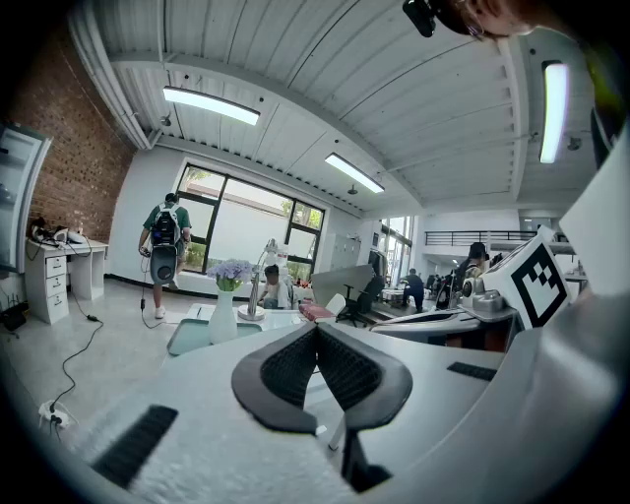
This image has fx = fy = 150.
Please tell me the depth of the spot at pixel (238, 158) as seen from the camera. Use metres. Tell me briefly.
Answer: The spot at pixel (238, 158) sits about 2.51 m away.
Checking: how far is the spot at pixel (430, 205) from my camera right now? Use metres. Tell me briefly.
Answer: 2.70 m from the camera.
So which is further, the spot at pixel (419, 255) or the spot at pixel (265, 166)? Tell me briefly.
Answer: That would be the spot at pixel (419, 255).
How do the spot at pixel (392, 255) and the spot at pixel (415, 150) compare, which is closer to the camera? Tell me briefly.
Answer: The spot at pixel (415, 150) is the nearer one.
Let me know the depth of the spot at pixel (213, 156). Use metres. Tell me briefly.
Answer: The depth is 2.24 m.
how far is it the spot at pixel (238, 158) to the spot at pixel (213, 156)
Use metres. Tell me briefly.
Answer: About 0.51 m apart.
